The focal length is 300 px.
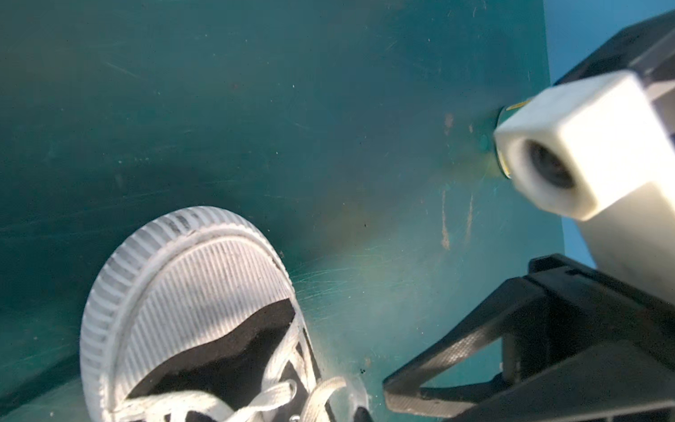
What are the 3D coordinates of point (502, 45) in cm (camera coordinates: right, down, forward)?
(18.5, -17.2, 37.2)

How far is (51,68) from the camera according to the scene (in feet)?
0.381

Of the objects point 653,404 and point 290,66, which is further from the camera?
point 290,66

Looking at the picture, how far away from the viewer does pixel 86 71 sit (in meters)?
0.123

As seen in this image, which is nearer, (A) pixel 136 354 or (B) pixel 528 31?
(A) pixel 136 354

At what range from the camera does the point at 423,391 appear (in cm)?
13.1

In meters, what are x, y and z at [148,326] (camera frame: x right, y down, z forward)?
(-0.065, 0.037, 0.095)

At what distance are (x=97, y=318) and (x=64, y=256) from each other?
3.7 cm

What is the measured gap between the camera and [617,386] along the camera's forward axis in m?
0.090

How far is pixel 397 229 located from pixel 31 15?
223 mm

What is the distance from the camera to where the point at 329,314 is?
0.196 metres

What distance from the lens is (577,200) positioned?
0.086 metres

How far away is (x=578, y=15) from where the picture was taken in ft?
1.499

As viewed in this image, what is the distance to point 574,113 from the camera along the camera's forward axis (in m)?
0.080

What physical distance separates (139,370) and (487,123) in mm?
366

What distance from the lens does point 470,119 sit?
1.054ft

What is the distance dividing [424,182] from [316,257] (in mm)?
128

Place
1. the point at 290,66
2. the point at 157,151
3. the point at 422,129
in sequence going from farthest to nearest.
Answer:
the point at 422,129 > the point at 290,66 > the point at 157,151

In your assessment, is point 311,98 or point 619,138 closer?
point 619,138

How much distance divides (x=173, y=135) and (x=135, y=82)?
24mm

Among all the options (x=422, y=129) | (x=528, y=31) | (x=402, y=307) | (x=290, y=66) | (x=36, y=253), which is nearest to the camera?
(x=36, y=253)

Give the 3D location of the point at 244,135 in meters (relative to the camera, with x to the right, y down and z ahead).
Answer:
(-0.051, -0.037, 0.165)

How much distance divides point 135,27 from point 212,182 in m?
0.068
